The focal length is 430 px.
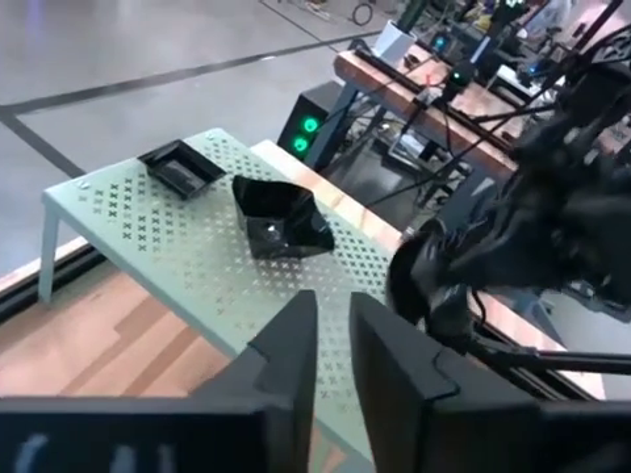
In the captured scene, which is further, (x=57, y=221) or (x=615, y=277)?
(x=57, y=221)

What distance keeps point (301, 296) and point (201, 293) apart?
0.242 metres

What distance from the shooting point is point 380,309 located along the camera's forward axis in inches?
3.71

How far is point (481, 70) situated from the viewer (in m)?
2.191

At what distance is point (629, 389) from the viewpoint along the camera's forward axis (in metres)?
2.329

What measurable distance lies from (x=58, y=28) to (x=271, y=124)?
145.7 cm

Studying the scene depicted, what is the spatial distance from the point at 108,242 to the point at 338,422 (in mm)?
216

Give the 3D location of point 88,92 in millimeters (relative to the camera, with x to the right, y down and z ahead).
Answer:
(-1231, -781, 2260)

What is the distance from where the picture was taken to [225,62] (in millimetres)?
3366

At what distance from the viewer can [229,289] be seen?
34.1 cm

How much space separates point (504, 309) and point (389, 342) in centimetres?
79.0

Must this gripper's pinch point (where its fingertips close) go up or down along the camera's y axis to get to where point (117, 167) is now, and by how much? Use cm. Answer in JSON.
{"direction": "up", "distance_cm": 8.3}

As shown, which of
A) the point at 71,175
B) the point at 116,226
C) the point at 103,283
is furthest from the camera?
the point at 71,175

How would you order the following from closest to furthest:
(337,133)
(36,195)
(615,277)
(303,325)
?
(303,325)
(615,277)
(36,195)
(337,133)

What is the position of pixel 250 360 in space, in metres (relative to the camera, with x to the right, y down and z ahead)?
(-0.010, 0.020, 0.067)

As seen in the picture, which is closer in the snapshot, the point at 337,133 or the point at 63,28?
the point at 337,133

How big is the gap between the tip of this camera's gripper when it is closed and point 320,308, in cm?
26.3

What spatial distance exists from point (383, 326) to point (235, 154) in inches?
16.90

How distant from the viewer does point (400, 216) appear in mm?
2553

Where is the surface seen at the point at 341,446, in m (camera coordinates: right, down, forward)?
(0.018, 0.146, 0.294)

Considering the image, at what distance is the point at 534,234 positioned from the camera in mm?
299

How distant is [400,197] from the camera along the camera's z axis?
2.722m

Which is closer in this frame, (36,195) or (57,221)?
(57,221)

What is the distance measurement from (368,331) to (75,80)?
2.723 meters

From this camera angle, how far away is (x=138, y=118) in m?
2.297

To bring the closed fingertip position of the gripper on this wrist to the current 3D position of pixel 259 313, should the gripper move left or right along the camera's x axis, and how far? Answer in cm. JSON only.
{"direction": "left", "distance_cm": 5.1}

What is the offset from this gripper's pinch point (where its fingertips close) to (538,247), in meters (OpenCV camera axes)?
(0.149, -0.012, 0.191)
